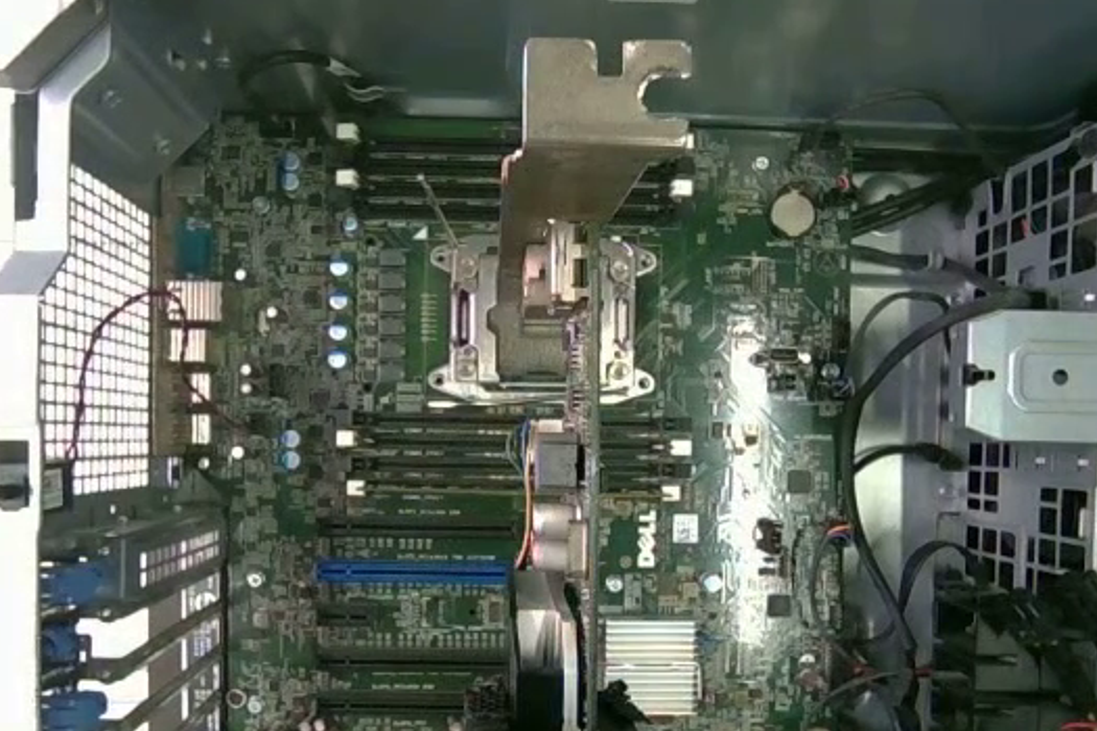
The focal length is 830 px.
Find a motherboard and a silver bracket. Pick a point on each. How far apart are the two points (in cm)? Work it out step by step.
Motherboard: at (372, 477), depth ≈ 37.2 cm
Silver bracket: at (1054, 376), depth ≈ 30.1 cm
Offset in the image plane ≈ 26.6 cm
Depth offset = 37.2 - 30.1 = 7.1 cm
Straight-line distance = √(offset in the image plane² + depth offset²) = √(26.6² + 7.1²) = 27.5 cm
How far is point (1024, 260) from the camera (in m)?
0.351
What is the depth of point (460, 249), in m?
0.371
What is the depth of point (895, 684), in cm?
36.5
